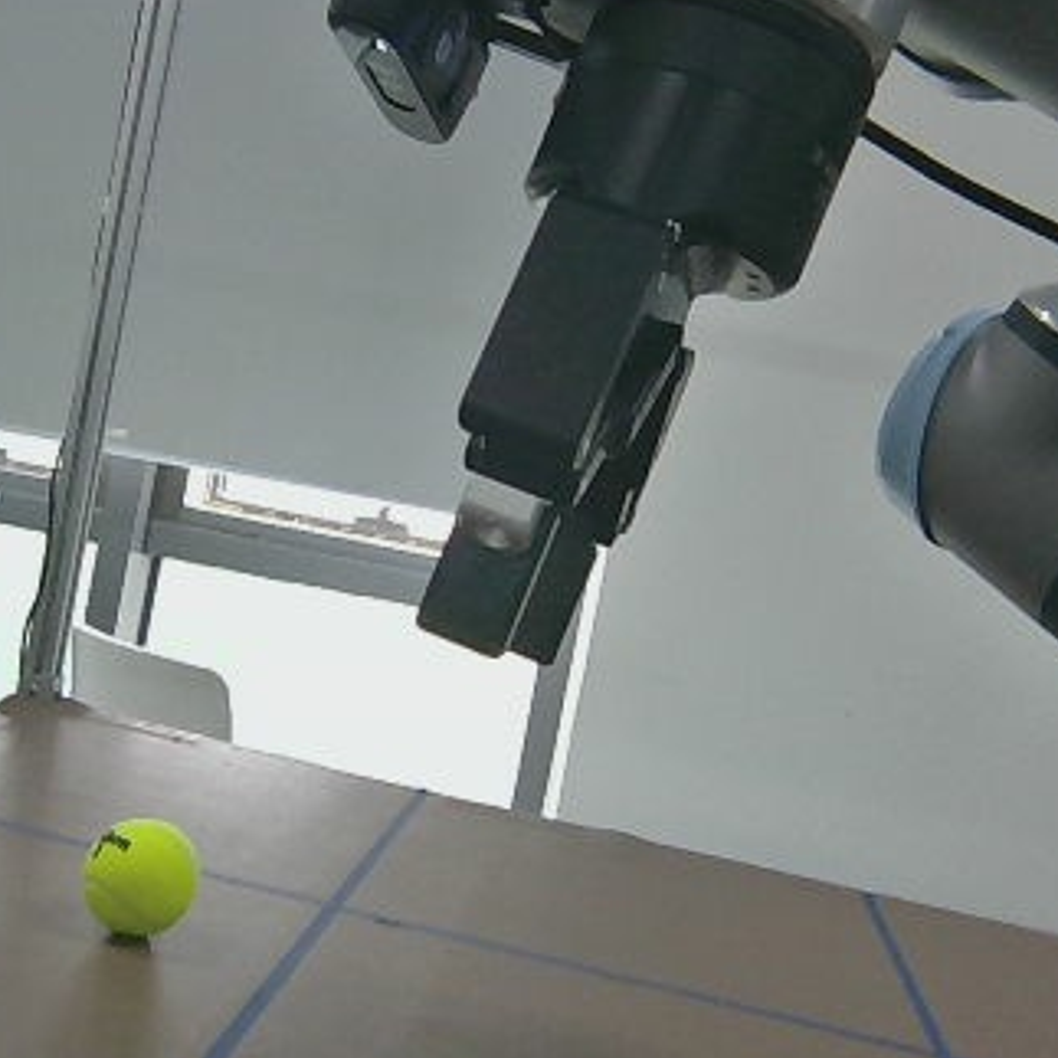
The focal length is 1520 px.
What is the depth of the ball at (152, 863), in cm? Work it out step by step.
Real size ≈ 6.6 cm
Opposite edges: (99, 917), (182, 834)
Size in pixels = sqrt((182 - 99)^2 + (917 - 834)^2) = 117 px
Distance = focal length * real size / size in pixels = 1520 * 6.6 / 117 = 85.7 cm
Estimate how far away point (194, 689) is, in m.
2.224
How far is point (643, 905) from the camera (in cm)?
116.5
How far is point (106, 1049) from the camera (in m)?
0.743
